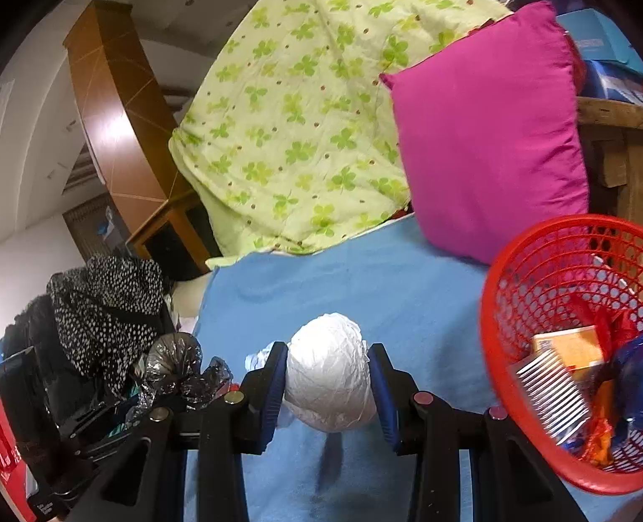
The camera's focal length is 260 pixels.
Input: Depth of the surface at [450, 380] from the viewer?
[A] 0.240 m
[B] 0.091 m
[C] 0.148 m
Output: A
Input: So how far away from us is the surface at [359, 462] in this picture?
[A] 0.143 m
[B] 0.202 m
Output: B
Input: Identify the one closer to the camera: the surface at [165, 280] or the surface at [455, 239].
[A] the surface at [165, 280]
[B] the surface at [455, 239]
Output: B
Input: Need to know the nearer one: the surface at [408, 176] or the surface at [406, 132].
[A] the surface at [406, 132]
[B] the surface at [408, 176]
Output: A
